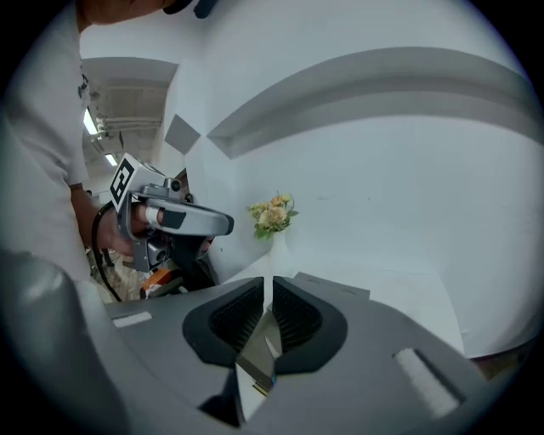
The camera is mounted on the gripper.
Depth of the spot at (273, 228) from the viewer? Seen from the camera, the spot at (273, 228) lies at a depth of 424 millimeters.
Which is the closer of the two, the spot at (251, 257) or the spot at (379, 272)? In the depth comparison of the spot at (251, 257) and the spot at (379, 272), the closer one is the spot at (379, 272).
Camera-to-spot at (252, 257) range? The range from the camera to the spot at (252, 257) is 933 millimeters.
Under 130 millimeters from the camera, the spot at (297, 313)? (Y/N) Y
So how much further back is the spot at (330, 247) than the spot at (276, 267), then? In this image, the spot at (330, 247) is behind the spot at (276, 267) by roughly 74 millimeters.
